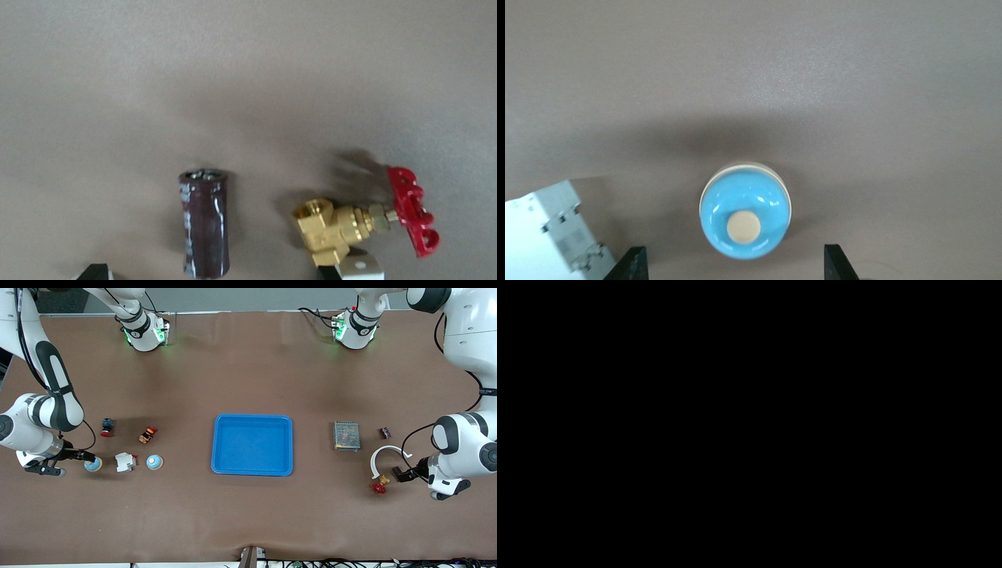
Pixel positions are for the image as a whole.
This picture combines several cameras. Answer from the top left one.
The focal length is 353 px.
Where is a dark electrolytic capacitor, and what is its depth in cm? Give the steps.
Pixel: (204, 222)
Edge pixels: (203, 168), (205, 279)
Span in pixels = sqrt((205 - 203)**2 + (279 - 168)**2) = 111 px
Physical span ~ 6.6 cm
Depth = focal length * physical span / span in pixels = 353 * 6.6 / 111 = 21.0 cm
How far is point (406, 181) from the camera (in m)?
0.191
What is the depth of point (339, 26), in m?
0.204
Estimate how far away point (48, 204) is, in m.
0.232
